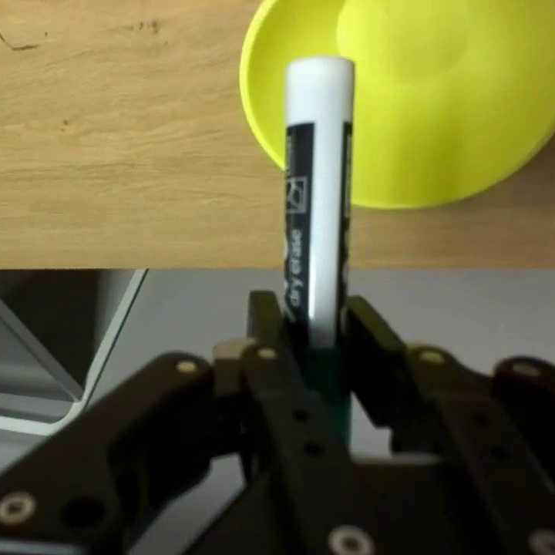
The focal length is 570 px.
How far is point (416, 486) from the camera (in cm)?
9.0
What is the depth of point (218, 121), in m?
0.45
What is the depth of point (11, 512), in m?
0.08
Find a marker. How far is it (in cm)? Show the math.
Position in the image: (315, 201)
Opposite edges: (313, 383), (319, 56)
Span in the image = √((319 - 313)² + (383 - 56)²) = 327 px
Actual span ≈ 8.4 cm
Distance = focal length · actual span / span in the image = 570 · 8.4 / 327 = 14.6 cm
